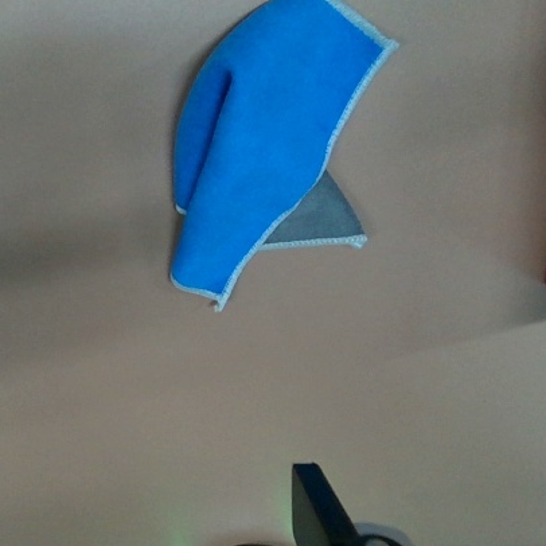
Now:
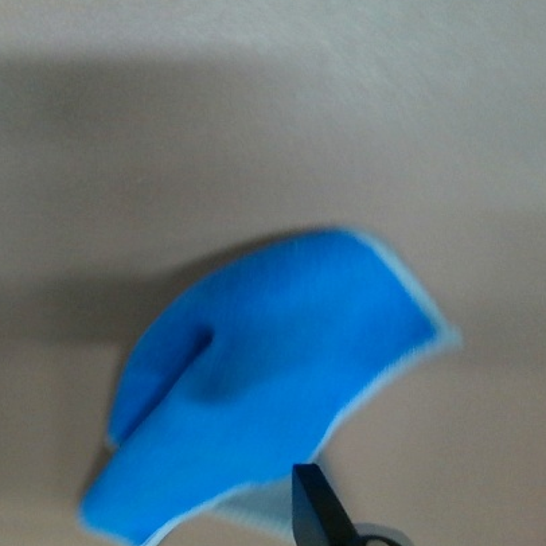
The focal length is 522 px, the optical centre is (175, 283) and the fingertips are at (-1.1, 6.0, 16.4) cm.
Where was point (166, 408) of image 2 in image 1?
[214, 152]
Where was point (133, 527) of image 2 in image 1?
[214, 276]
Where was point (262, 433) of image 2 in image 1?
[283, 156]
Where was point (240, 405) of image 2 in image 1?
[262, 133]
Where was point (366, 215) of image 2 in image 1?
out of view
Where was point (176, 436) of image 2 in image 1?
[227, 173]
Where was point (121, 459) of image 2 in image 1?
[192, 215]
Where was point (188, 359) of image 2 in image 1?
[220, 104]
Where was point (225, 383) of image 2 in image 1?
[249, 118]
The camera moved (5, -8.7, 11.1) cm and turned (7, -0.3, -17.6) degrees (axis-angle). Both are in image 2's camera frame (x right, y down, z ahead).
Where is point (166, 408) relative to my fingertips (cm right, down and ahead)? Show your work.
Same point in image 1: (214, 152)
Lens distortion: small
Without the rotation = (214, 152) rotated by (-7, 0.3, 17.6) degrees = (243, 235)
Disparity in y = 235 - 408 = -173 px
Pixels from centre = 235 - 283 = -48 px
Depth = (focal length * move down - pixels from centre * move ahead) / disparity = (522 * (-8.7) - (-48) * 11.1) / (-173) = (-4541.4 - (-532.8)) / (-173) = -4008.6 / (-173) = 23.2 cm
Right of the camera = (x - centre x) * depth / focal length = (166 - 175) * 23.2 / 522 = -0.4 cm
Down from the camera = (y - centre y) * depth / focal length = (408 - 283) * 23.2 / 522 = 5.6 cm
Offset = (right, down, depth) - fingertips = (-0.4, 5.6, 23.2) - (-1.1, 6.0, 16.4) = (0.7, -0.4, 6.8) cm
If I closed now, would that point be between the fingertips? no
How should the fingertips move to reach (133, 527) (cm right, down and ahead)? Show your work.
Same point in image 1: (214, 276)
Lens distortion: small
Without the rotation = (214, 276) rotated by (-7, 0.3, 17.6) degrees = (208, 352)
Disparity in y = 352 - 527 = -175 px
Pixels from centre = 352 - 283 = 69 px
Depth = (focal length * move down - pixels from centre * move ahead) / disparity = (522 * (-8.7) - 69 * 11.1) / (-175) = (-4541.4 - 765.9) / (-175) = -5307.3 / (-175) = 30.3 cm
Right of the camera = (x - centre x) * depth / focal length = (133 - 175) * 30.3 / 522 = -2.4 cm
Down from the camera = (y - centre y) * depth / focal length = (527 - 283) * 30.3 / 522 = 14.2 cm
Offset = (right, down, depth) - fingertips = (-2.4, 14.2, 30.3) - (-1.1, 6.0, 16.4) = (-1.3, 8.2, 13.9) cm
If I closed now, would that point be between the fingertips? no
